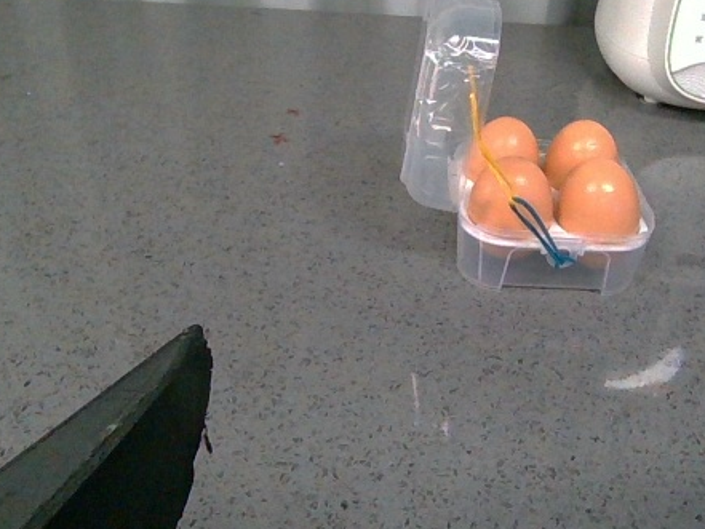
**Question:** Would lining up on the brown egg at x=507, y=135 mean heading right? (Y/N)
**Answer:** Y

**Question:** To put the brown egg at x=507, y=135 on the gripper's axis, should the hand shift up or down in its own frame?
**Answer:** Move the gripper down.

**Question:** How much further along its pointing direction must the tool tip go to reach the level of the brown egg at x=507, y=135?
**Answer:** About 24.4 centimeters along the axis.

